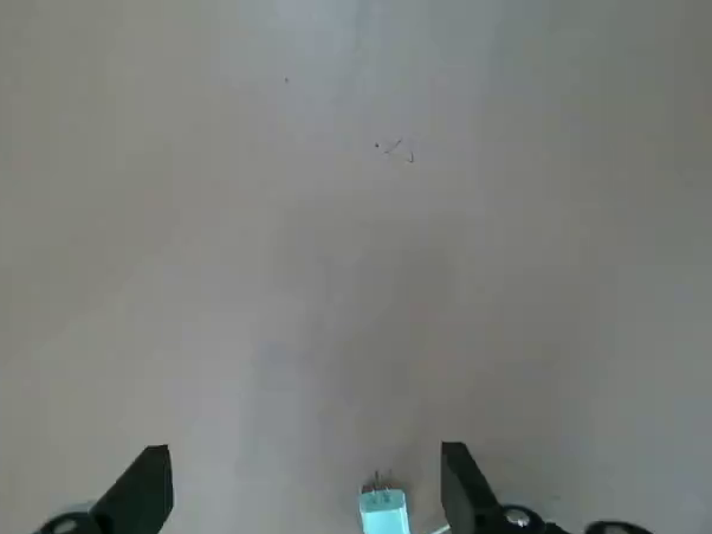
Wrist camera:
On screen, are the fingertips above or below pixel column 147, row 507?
above
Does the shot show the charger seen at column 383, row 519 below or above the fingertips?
below
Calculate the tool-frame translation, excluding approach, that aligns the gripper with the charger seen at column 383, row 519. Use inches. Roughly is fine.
right by 2 inches, down by 7 inches
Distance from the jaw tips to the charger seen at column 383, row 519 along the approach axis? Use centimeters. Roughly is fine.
23 centimeters
